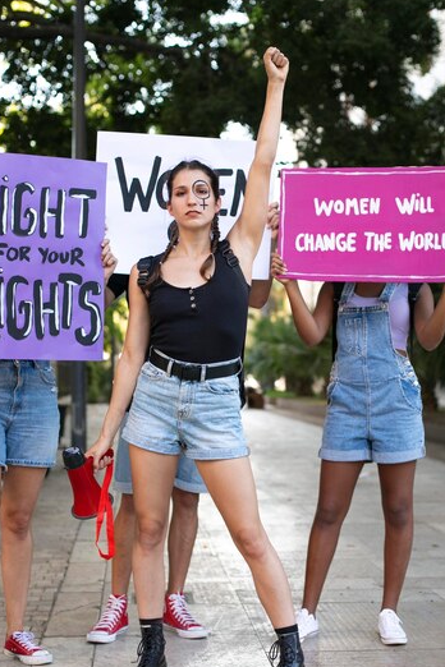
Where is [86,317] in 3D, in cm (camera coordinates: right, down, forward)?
(-59, -7, 515)

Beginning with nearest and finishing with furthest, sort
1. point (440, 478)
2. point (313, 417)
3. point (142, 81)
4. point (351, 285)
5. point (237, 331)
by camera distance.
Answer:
1. point (237, 331)
2. point (351, 285)
3. point (440, 478)
4. point (142, 81)
5. point (313, 417)

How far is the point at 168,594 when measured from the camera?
565cm

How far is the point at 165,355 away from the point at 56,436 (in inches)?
29.9

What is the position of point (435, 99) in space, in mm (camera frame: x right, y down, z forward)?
(2885, -3180, 16057)

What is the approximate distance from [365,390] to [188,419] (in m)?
1.11

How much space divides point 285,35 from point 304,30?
27 cm

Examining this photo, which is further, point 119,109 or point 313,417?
point 313,417

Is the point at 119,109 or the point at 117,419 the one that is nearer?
the point at 117,419

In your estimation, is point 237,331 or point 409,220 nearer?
point 237,331

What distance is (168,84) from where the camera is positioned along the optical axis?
661 inches

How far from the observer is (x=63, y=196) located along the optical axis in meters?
5.19

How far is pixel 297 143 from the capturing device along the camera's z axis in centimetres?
1568

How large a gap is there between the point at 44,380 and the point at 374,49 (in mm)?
10697

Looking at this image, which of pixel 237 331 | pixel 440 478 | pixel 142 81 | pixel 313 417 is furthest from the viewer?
pixel 313 417

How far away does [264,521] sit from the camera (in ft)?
31.3

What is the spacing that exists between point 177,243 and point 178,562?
1.68 meters

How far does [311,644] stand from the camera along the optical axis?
17.4ft

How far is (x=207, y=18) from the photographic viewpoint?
15.5 m

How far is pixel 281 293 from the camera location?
169ft

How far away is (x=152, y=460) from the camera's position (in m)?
4.59

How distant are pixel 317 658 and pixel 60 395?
13.4m

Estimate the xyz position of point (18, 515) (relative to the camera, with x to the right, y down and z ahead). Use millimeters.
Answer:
(-863, 771, 5008)
